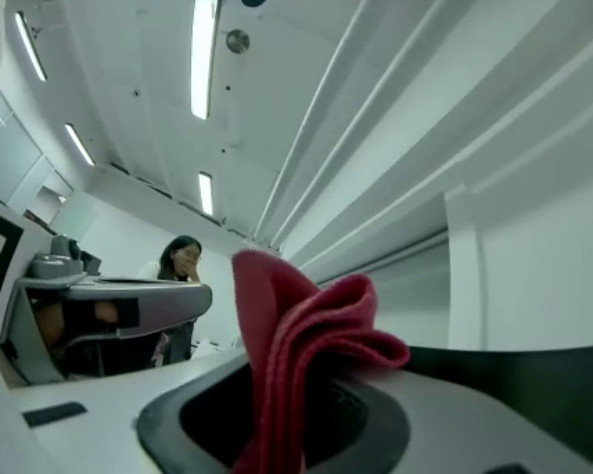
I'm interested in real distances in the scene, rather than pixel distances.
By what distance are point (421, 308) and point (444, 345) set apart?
18.8cm

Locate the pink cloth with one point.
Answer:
[299, 343]

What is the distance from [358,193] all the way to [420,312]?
0.639 meters

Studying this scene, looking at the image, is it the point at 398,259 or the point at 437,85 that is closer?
the point at 437,85

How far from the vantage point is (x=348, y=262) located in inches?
51.14

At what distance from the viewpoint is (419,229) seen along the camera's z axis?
33.40 inches

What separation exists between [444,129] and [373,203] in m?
0.491

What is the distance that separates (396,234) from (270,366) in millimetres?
977

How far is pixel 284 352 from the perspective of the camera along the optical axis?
0.264 ft

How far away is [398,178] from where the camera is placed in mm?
891

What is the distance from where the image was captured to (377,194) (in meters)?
1.012

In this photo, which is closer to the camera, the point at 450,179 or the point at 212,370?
the point at 212,370

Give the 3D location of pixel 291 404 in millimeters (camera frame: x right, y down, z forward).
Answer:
(-1, 74, 78)

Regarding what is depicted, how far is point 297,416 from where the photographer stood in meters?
0.076

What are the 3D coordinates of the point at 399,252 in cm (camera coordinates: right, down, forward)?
(51.3, 7.5, 99.4)

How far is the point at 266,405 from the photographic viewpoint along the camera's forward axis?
75 mm

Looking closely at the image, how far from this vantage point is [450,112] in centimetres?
59.1

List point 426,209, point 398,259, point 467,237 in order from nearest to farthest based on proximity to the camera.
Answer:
1. point 467,237
2. point 426,209
3. point 398,259
